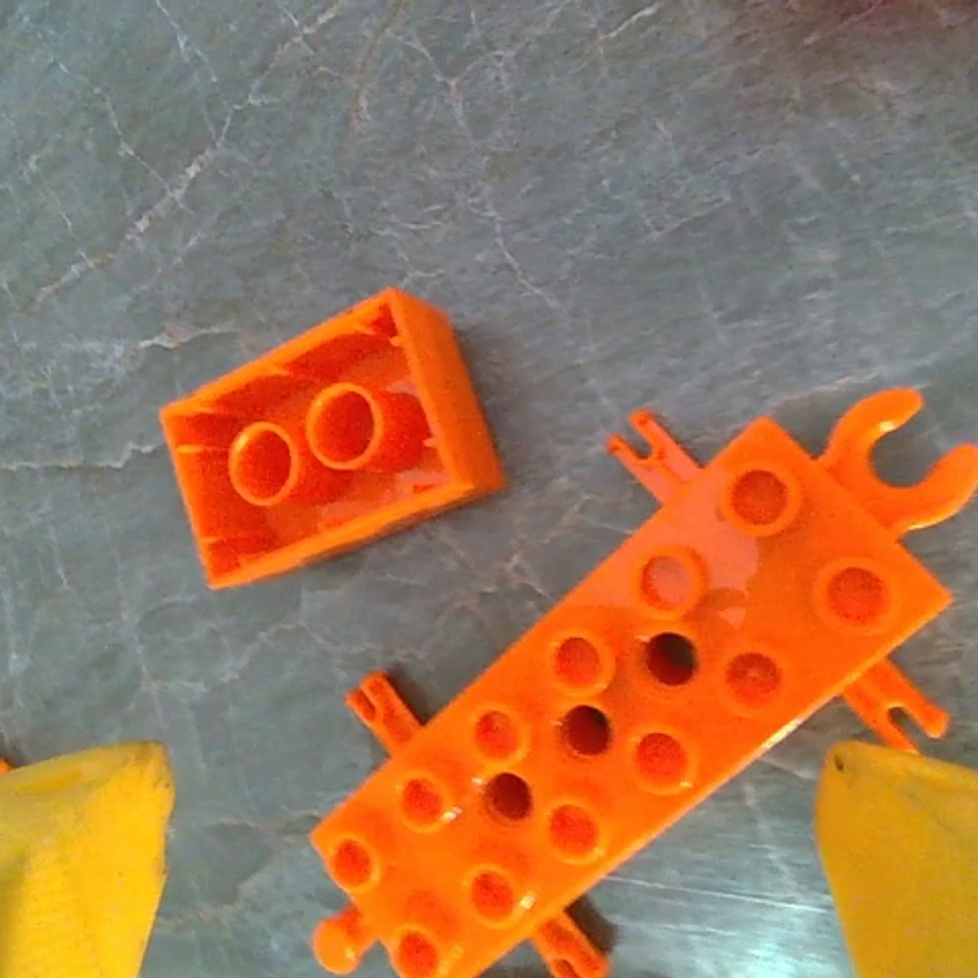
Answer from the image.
the flat orange plate at (638,744) offset from the gripper tips along pointing direction: 1 cm
required gripper move to reach the small orange brick at (333,459): left 2 cm, up 2 cm and forward 4 cm
hand lateral shift for the flat orange plate at (638,744): right 2 cm
